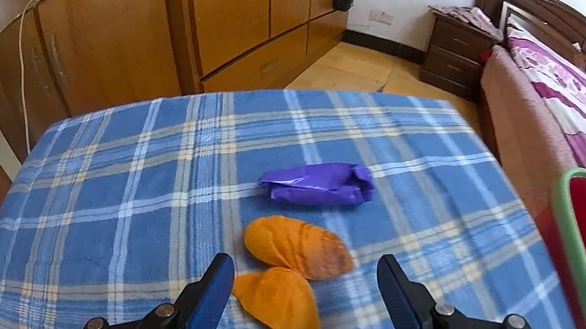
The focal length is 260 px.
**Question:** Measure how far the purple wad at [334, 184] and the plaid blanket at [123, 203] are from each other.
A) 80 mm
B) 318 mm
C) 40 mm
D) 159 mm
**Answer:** D

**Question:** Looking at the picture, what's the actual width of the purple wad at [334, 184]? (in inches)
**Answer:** 1.1 in.

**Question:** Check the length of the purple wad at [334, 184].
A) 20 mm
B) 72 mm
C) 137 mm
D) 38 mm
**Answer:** B

